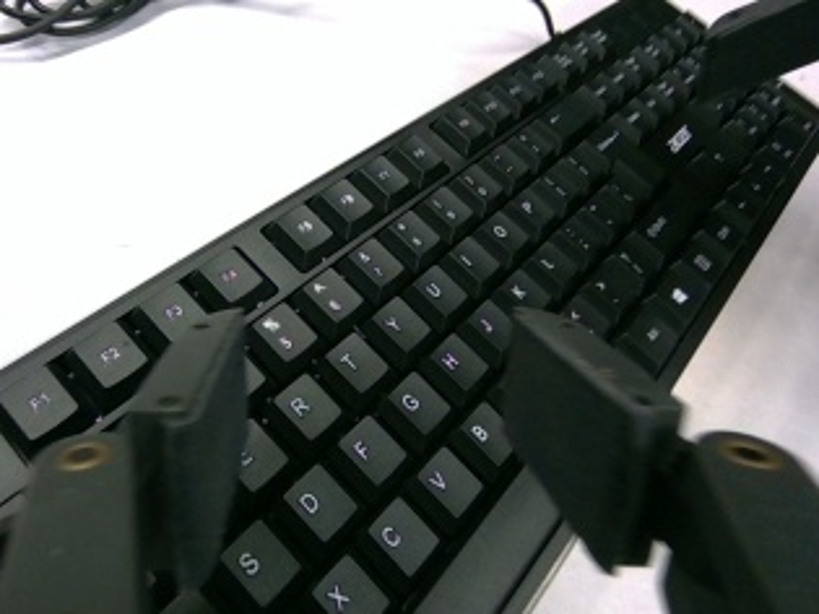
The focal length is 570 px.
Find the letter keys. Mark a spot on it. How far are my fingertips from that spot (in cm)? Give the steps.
Where the fingertips would meet: at (380, 350), depth ≈ 11.4 cm
Letter keys: at (422, 404), depth ≈ 15.1 cm
Forward = object depth - fingertip depth = 15.1 - 11.4 = 3.7 cm
Right of the fingertips ≈ 1.4 cm
Down from the fingertips ≈ 1.7 cm
Distance = sqrt(forward^2 + right^2 + down^2) = sqrt(3.7^2 + 1.4^2 + 1.7^2) = 4.3 cm
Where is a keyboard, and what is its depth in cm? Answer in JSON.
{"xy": [682, 141], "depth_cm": 25.1}
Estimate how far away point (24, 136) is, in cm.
19.2
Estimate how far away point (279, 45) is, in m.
0.25
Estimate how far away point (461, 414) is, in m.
0.16
